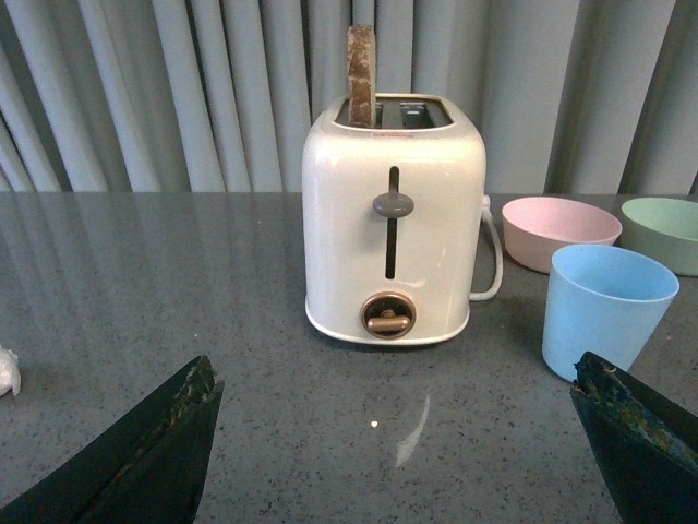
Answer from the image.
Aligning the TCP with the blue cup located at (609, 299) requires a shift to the right.
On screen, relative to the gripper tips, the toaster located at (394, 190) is higher.
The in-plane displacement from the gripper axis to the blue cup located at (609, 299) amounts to 0.15 m to the right and 0.08 m down.
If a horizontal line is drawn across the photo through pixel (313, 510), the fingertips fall above it.
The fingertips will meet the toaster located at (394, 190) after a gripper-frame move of 0.02 m to the right, 0.02 m down and 0.18 m forward.
